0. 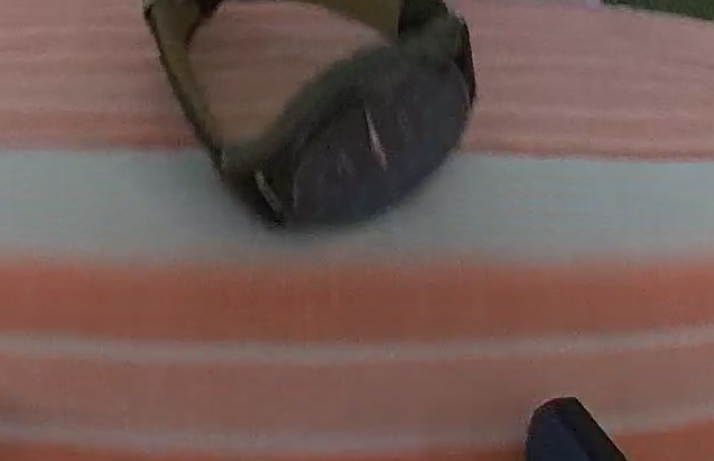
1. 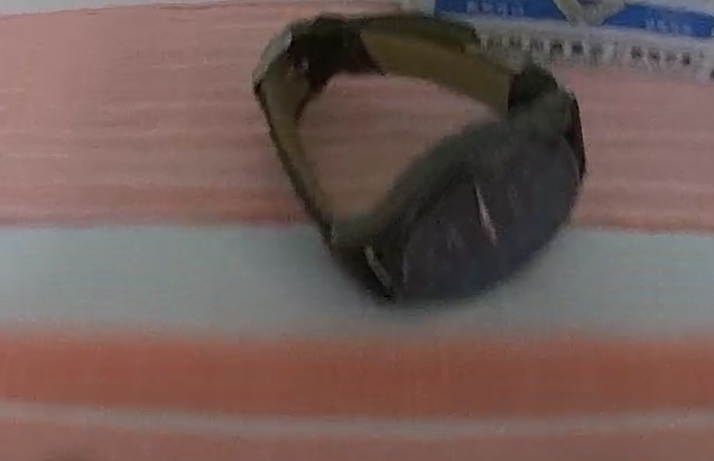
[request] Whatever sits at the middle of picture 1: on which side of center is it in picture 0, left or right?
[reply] left
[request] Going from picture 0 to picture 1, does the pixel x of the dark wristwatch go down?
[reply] no
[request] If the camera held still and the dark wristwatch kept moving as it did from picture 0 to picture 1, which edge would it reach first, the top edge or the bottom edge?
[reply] the bottom edge
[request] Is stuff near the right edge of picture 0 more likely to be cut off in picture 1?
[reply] yes
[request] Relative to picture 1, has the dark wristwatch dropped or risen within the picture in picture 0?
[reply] risen
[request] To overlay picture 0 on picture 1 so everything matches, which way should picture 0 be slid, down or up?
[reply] down
